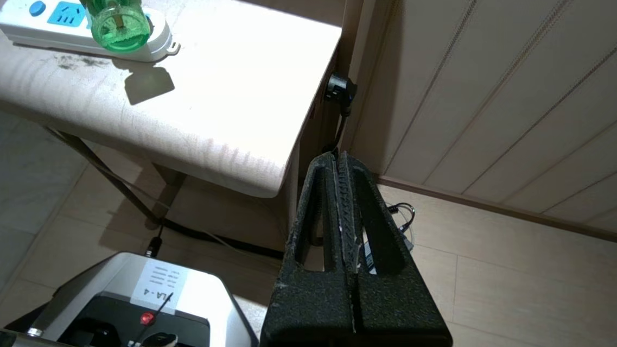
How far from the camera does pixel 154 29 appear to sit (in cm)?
37.3

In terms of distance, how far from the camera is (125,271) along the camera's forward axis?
92.9 centimetres

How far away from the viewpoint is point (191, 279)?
91.5 cm

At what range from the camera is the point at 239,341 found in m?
0.844

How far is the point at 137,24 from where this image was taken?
12.53 inches
